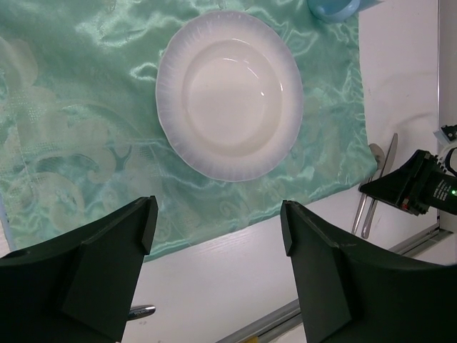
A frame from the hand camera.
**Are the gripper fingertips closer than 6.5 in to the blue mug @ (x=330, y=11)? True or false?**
false

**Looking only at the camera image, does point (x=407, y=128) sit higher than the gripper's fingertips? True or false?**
True.

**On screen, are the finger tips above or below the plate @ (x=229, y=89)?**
Below.

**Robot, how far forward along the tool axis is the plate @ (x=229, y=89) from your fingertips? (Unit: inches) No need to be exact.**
Approx. 10 in.

